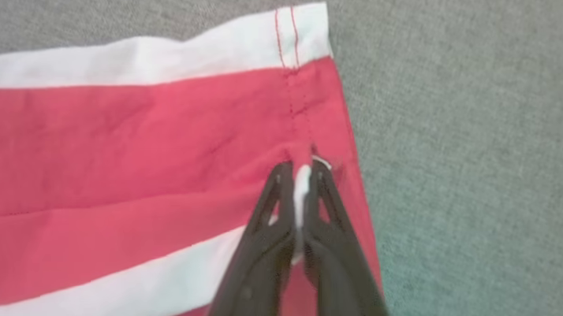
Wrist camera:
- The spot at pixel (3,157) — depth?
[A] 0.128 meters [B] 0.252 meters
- A
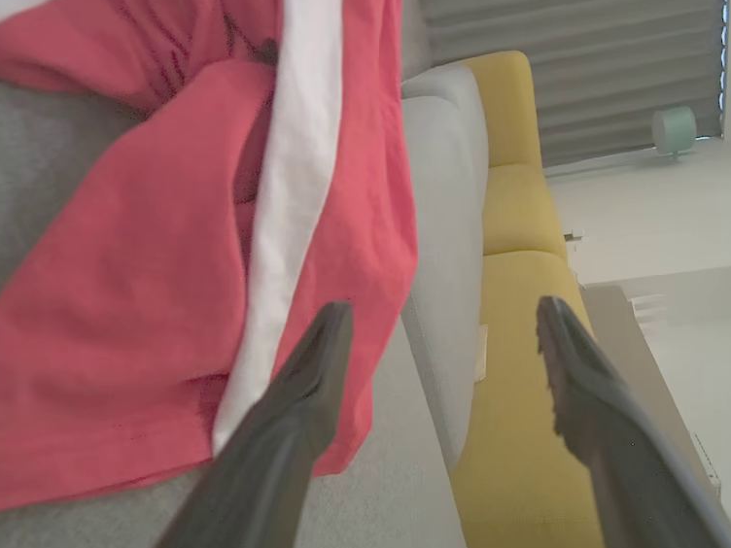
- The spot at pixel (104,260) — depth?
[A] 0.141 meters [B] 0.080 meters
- A
